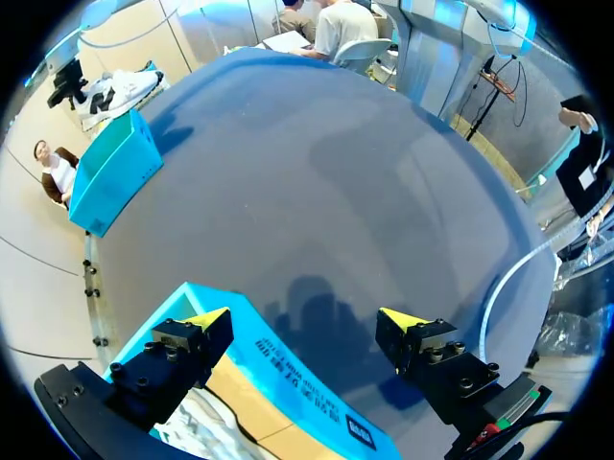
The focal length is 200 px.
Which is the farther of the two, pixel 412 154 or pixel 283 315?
pixel 412 154

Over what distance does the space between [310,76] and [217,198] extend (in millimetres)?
494

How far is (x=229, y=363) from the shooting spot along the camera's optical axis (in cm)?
25.2

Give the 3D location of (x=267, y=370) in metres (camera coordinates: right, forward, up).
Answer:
(-0.035, 0.156, -0.127)

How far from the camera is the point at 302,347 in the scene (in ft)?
0.860

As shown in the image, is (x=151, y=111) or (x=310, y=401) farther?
(x=151, y=111)

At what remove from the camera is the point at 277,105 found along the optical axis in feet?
1.471

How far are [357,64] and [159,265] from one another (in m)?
1.367

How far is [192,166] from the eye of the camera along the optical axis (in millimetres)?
401

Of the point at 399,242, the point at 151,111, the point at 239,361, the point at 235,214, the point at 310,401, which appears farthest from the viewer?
the point at 151,111

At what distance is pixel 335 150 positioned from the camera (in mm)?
377

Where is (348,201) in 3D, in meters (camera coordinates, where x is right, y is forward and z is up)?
(0.073, 0.335, 0.056)

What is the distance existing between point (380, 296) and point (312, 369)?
5.85 inches

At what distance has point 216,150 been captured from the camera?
408 millimetres

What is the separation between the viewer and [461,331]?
0.240 meters

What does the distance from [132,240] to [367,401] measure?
1.881 ft

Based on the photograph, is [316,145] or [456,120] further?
[456,120]

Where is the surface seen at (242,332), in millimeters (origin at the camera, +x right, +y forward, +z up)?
(-65, 185, -101)

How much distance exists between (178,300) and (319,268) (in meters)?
0.201

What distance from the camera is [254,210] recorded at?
34.4 centimetres

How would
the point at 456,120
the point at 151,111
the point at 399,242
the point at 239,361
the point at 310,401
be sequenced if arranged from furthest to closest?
the point at 456,120 → the point at 151,111 → the point at 399,242 → the point at 310,401 → the point at 239,361

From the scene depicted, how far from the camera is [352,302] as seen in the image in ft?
0.917

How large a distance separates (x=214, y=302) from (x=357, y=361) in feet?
0.704
